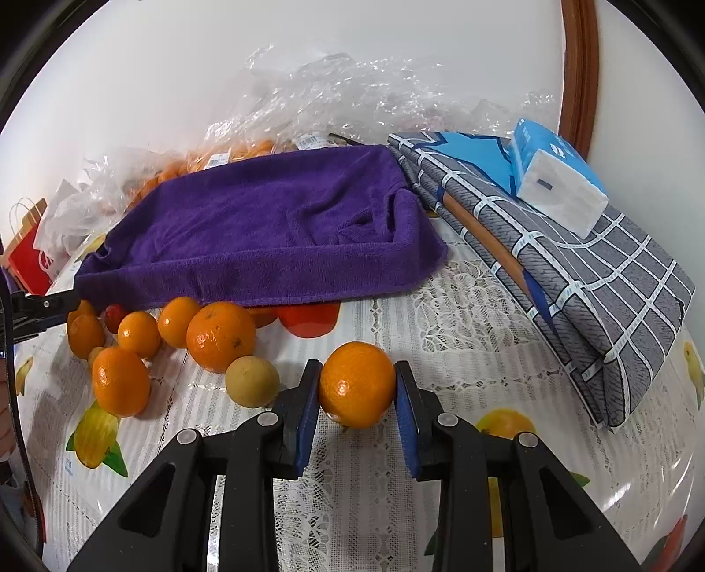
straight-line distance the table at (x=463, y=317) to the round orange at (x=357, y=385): 90 mm
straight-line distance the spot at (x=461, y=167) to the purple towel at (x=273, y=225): 176 mm
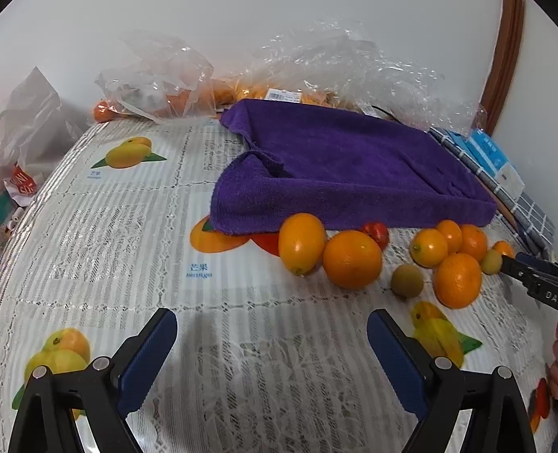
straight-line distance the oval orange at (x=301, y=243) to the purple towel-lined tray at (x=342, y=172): 138 mm
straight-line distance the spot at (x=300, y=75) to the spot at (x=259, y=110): 172 mm
